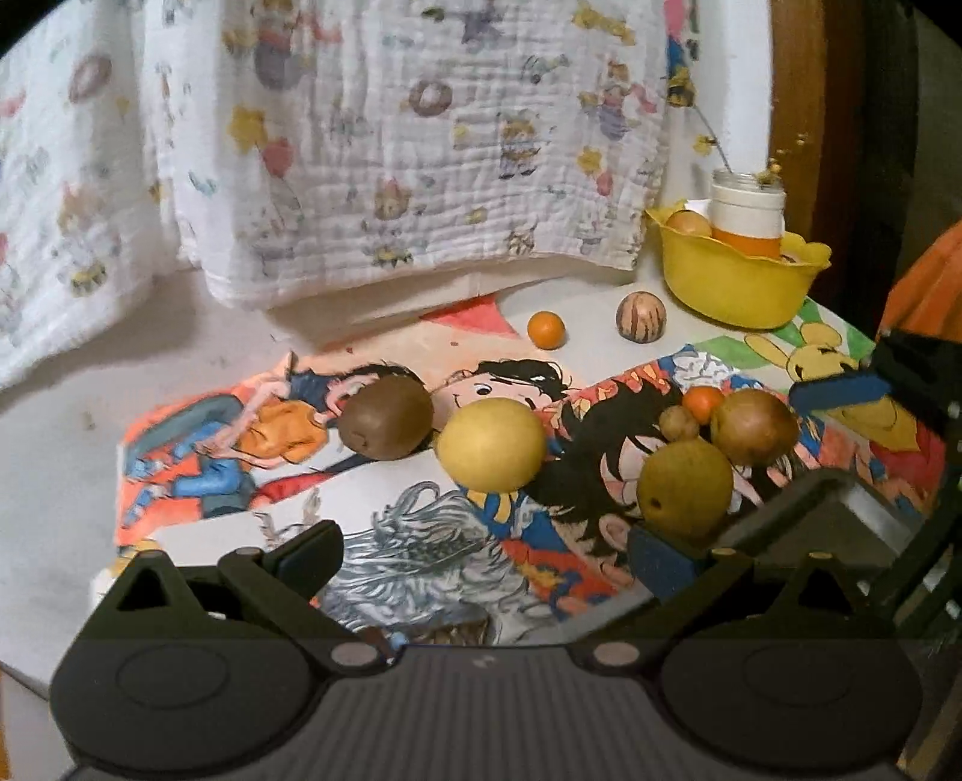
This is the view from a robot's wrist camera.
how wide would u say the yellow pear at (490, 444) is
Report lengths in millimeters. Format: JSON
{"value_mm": 63}
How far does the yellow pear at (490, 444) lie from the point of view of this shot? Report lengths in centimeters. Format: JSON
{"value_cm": 24.1}
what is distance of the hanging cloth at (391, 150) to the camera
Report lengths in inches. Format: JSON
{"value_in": 11.3}
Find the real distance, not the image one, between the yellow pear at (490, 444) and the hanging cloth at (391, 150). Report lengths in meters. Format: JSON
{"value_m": 0.233}
